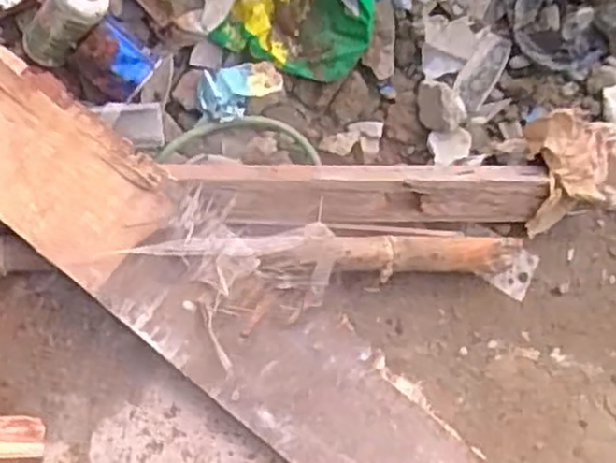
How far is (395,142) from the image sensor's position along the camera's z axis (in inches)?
55.06

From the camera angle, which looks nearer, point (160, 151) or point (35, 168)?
point (35, 168)

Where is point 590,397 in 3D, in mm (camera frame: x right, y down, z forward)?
(469, 274, 1311)

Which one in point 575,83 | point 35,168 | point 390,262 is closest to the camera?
point 35,168

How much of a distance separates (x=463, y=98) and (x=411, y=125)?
10.6 centimetres

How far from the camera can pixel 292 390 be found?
119.2cm

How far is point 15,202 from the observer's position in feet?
3.73

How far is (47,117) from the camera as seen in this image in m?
1.15

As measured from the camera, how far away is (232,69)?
130.8cm

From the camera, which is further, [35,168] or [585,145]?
[585,145]

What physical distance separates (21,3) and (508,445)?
1.11m

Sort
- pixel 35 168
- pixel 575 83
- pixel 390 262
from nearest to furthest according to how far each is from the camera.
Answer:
pixel 35 168 < pixel 390 262 < pixel 575 83

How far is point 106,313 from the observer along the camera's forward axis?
1208 millimetres

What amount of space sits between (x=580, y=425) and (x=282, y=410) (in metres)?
0.50

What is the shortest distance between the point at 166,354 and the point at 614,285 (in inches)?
31.38

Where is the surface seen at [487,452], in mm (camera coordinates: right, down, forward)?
(286, 353, 1253)

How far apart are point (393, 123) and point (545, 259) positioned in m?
0.36

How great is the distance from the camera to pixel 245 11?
1.28 meters

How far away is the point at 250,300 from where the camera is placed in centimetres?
117.8

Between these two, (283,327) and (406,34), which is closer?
(283,327)

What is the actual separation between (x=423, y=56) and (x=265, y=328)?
1.917 feet

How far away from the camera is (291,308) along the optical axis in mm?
1198

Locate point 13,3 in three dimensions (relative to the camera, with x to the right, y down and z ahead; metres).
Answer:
(-0.510, -0.395, 1.217)
